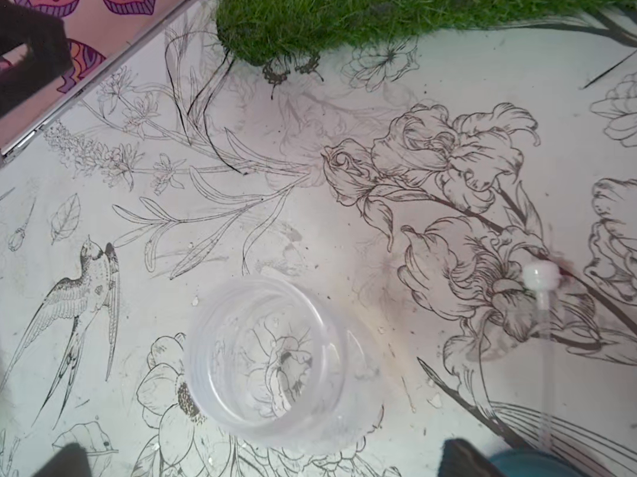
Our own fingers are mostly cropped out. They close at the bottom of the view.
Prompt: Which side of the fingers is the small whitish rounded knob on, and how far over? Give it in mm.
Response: 154 to the right

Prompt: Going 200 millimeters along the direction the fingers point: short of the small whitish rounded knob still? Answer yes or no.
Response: no

